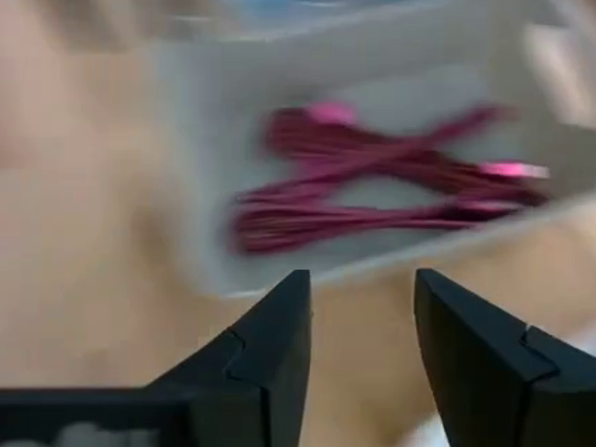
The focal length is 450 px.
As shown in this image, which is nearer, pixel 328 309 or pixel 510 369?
pixel 510 369

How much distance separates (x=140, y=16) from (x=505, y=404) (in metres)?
0.327

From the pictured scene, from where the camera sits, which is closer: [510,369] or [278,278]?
[510,369]

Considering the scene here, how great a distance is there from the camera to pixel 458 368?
0.260 ft

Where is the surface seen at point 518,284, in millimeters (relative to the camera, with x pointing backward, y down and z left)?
(-236, 32, -118)

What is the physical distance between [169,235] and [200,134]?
0.064 m

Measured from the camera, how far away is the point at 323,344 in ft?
0.771

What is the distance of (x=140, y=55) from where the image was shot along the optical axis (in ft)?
0.987

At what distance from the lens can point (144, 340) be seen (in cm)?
24.2

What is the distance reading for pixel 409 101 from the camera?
27.1 centimetres

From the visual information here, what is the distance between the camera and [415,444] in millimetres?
216

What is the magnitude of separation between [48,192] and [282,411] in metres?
0.251

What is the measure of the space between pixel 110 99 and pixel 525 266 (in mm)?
264

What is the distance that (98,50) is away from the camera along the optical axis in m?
0.303

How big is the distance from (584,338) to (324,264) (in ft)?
0.454

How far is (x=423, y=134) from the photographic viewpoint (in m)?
0.256

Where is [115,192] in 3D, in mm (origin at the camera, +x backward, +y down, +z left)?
(-270, -18, 105)

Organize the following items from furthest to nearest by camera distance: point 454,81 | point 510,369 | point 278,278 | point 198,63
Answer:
point 454,81, point 278,278, point 198,63, point 510,369

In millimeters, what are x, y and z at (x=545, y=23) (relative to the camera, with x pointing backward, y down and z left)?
(-216, -100, -123)

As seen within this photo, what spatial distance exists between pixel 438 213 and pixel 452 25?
0.116 meters

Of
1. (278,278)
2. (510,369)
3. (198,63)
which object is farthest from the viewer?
(278,278)

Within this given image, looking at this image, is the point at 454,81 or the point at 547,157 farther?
the point at 454,81

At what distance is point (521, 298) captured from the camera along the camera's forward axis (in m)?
0.233
